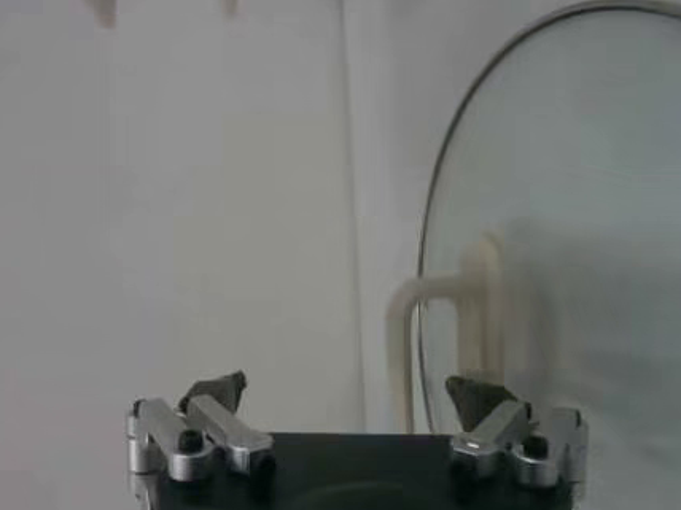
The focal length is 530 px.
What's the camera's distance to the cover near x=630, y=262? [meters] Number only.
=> 0.184
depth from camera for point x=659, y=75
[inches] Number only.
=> 6.6
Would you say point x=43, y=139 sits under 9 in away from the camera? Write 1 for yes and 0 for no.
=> 0
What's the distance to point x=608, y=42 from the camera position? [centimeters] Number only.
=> 18.6
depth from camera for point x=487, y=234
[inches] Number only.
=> 11.3
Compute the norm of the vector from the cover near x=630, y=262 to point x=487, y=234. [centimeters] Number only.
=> 10.6
